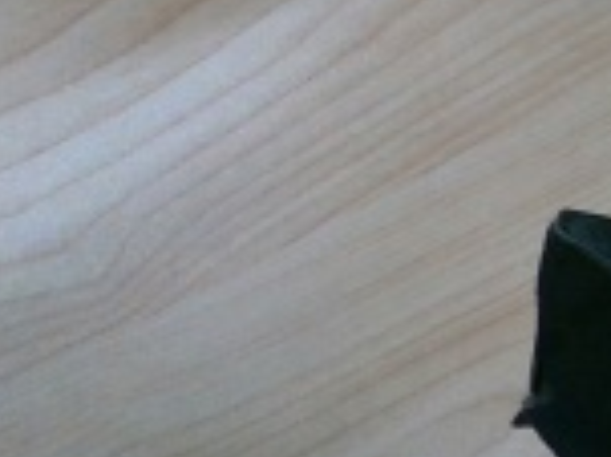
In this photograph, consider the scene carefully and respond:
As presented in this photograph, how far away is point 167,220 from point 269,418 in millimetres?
41

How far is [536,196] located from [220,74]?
0.234ft

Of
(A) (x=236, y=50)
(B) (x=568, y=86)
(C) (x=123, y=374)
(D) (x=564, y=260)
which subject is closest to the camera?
(D) (x=564, y=260)

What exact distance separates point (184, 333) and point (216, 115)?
48 mm

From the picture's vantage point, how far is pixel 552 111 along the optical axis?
20.7 cm

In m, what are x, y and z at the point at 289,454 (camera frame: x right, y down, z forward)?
(-0.003, 0.039, 0.148)

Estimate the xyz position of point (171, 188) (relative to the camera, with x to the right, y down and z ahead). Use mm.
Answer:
(-26, -8, 166)

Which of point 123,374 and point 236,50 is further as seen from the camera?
point 236,50

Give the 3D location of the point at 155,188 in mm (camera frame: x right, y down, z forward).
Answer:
(-29, -8, 165)

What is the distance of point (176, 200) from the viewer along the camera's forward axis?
0.165m

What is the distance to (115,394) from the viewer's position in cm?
14.4

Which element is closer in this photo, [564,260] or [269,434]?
[564,260]

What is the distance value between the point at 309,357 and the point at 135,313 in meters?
0.032

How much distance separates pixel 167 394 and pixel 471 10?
12.1 centimetres

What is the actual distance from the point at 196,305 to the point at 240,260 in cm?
1.3

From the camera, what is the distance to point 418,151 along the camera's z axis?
0.189 meters

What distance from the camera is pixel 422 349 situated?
0.546 ft

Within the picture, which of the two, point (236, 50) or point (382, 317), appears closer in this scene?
point (382, 317)

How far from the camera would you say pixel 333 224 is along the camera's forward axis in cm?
17.4

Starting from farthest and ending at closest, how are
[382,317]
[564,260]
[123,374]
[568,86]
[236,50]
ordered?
[568,86]
[236,50]
[382,317]
[123,374]
[564,260]

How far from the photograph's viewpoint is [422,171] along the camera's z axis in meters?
0.187

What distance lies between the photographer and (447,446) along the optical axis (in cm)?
15.8

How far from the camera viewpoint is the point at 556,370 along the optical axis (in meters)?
0.102
